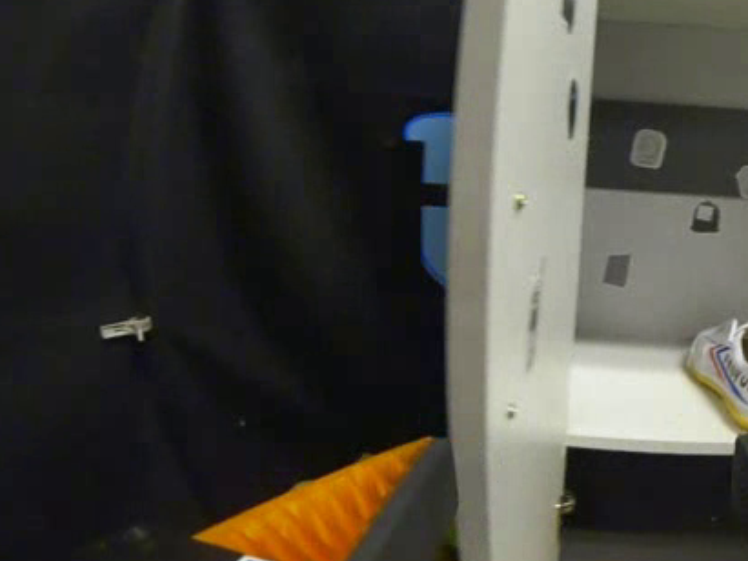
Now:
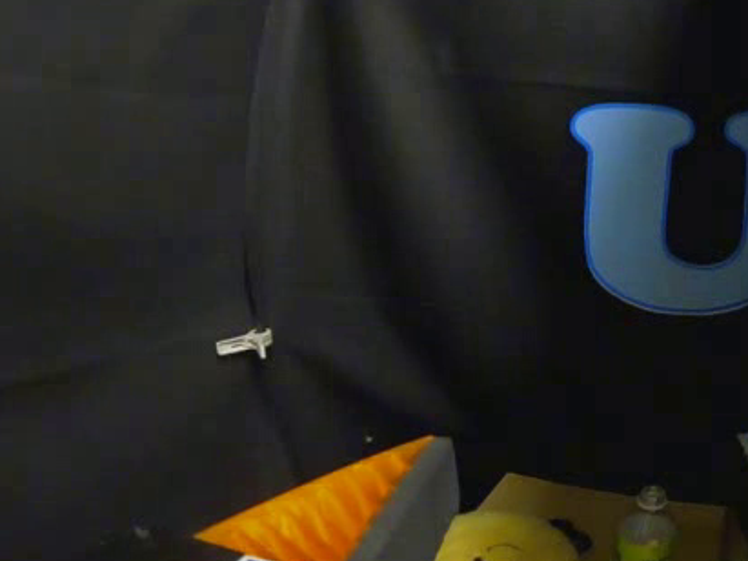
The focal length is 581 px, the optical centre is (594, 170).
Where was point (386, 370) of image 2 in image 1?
[248, 355]
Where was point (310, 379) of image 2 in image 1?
[182, 362]
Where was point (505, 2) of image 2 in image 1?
[352, 20]
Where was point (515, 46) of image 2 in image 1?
[359, 60]
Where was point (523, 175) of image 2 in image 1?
[364, 178]
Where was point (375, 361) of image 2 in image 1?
[240, 347]
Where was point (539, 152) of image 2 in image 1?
[378, 156]
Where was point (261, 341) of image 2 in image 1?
[140, 327]
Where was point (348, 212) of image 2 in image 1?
[214, 210]
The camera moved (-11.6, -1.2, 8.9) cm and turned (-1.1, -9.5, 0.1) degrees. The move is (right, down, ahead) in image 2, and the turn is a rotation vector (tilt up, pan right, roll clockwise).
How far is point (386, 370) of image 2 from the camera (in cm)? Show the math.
Same point in image 1: (248, 355)
Lens distortion: too large to triangulate
Depth by eye ≈ 81.1 cm
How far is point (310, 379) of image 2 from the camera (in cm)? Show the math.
Same point in image 1: (182, 362)
Lens distortion: too large to triangulate
Depth by eye ≈ 78.8 cm
